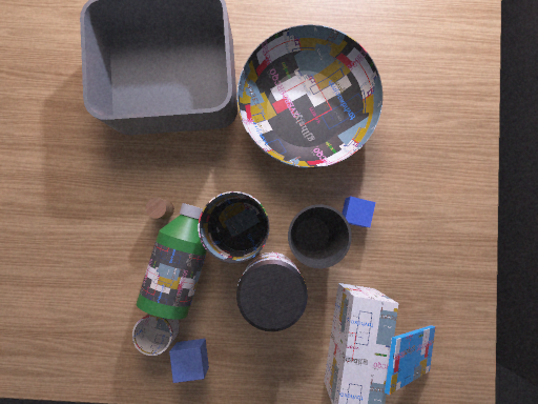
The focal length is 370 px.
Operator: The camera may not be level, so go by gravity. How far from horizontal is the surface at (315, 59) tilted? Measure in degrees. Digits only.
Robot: 37
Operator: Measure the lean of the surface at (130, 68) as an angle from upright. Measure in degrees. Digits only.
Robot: 90
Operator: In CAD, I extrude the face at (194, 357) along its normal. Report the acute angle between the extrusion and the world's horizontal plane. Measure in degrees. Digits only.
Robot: 88
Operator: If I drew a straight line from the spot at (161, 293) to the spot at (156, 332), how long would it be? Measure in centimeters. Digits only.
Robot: 9.0
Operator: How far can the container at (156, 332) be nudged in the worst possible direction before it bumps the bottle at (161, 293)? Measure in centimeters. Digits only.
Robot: 0.7
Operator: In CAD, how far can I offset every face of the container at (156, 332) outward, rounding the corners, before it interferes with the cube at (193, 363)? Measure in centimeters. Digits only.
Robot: 0.5
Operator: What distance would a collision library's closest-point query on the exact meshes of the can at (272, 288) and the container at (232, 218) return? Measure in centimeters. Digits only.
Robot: 0.7
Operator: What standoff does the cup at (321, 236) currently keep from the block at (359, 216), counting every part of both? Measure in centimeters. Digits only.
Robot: 1.1
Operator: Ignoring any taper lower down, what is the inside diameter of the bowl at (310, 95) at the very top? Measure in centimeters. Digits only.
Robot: 17.3
